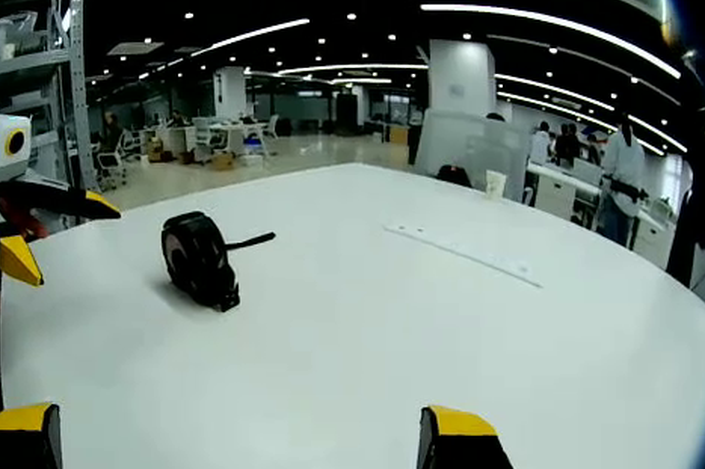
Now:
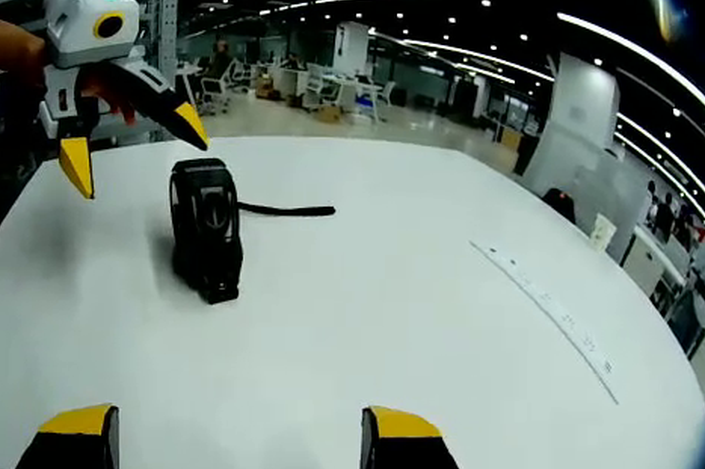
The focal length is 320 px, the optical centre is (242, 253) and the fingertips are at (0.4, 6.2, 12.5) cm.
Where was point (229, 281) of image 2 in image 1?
[232, 293]
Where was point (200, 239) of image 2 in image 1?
[205, 266]
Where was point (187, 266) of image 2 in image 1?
[198, 290]
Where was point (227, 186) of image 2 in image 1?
[213, 227]
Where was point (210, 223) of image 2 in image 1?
[213, 253]
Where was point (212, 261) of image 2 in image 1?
[215, 282]
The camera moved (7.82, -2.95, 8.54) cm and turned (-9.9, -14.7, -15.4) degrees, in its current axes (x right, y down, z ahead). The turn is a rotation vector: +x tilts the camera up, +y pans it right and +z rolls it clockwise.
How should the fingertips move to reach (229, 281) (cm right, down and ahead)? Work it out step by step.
Same point in image 1: (232, 293)
Lens distortion: small
With the camera's turn undone = (232, 293) rotated by (9.9, 14.7, 15.4) degrees = (311, 245)
Shift in x = 311 − 229 = 82 px
Pixels from centre = 311 − 242 = 69 px
Depth = (focal length × move right − pixels from centre × move ahead) ÷ shift = (320 × 7.82 − 69 × 8.54) ÷ 82 = (2502.4 − 589.26) ÷ 82 = 1913.14 ÷ 82 = 23.3 cm
Right of the camera = (x − centre x) × depth ÷ focal length = (229 − 242) × 23.3 ÷ 320 = -0.9 cm
Down from the camera = (y − centre y) × depth ÷ focal length = (281 − 253) × 23.3 ÷ 320 = 2.0 cm
From the fingertips = (right, down, depth) − fingertips = (-0.9, 2.0, 23.3) − (0.4, 6.2, 12.5) = (-1.3, -4.2, 10.8) cm
Is that point where the fingertips would close? no
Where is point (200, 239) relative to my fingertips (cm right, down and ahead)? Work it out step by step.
Same point in image 1: (205, 266)
Lens distortion: small
With the camera's turn undone = (205, 266) rotated by (9.9, 14.7, 15.4) degrees = (292, 211)
Shift in x = 292 − 200 = 92 px
Pixels from centre = 292 − 242 = 50 px
Depth = (focal length × move right − pixels from centre × move ahead) ÷ shift = (320 × 7.82 − 50 × 8.54) ÷ 92 = (2502.4 − 427) ÷ 92 = 2075.4 ÷ 92 = 22.6 cm
Right of the camera = (x − centre x) × depth ÷ focal length = (200 − 242) × 22.6 ÷ 320 = -3.0 cm
Down from the camera = (y − centre y) × depth ÷ focal length = (239 − 253) × 22.6 ÷ 320 = -1.0 cm
From the fingertips = (right, down, depth) − fingertips = (-3.0, -1.0, 22.6) − (0.4, 6.2, 12.5) = (-3.4, -7.2, 10.1) cm
Is that point where the fingertips would close? no
